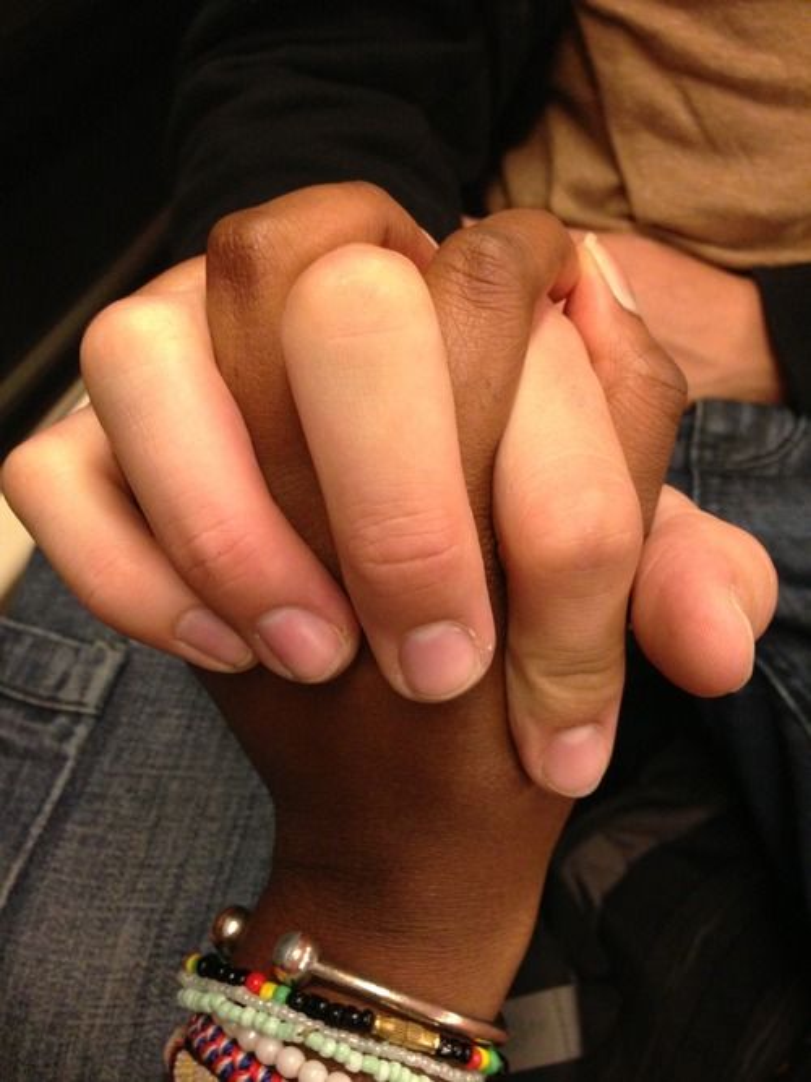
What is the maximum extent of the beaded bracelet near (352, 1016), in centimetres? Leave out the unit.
6.2
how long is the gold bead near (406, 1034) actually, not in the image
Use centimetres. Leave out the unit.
1.2
